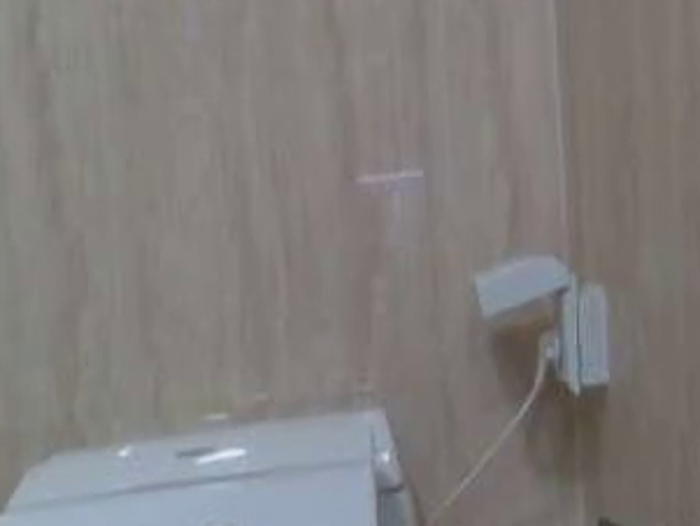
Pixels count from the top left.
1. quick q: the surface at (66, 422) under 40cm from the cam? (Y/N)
N
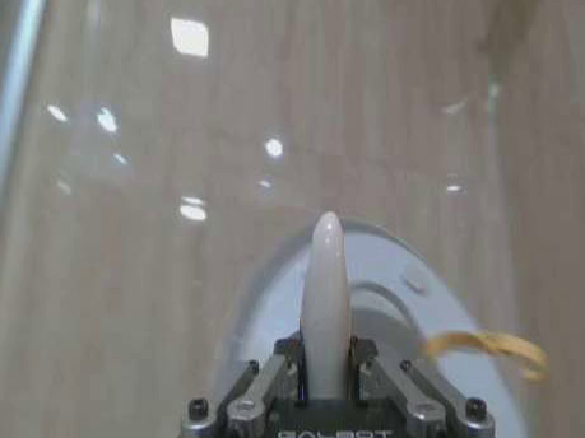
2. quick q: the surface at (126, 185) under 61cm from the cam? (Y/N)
N
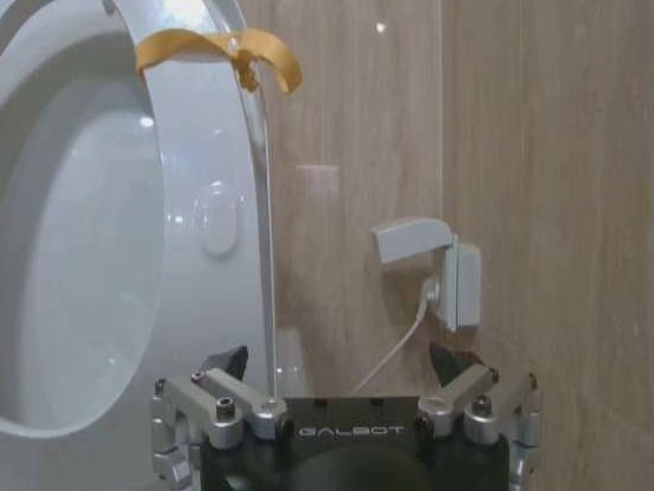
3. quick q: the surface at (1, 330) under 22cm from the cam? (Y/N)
N
